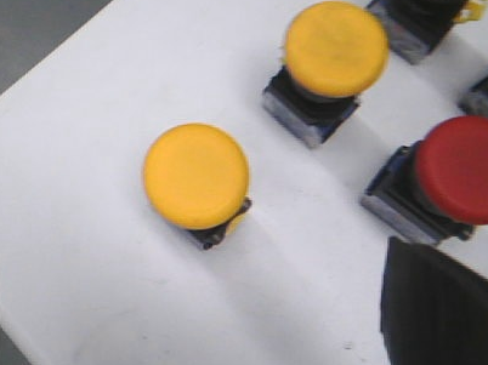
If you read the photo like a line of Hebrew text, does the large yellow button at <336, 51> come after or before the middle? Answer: before
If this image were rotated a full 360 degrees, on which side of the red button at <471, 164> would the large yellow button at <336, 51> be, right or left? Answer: left
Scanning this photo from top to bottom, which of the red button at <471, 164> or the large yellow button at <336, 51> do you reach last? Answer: the red button
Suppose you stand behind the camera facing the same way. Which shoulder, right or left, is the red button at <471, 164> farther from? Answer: left
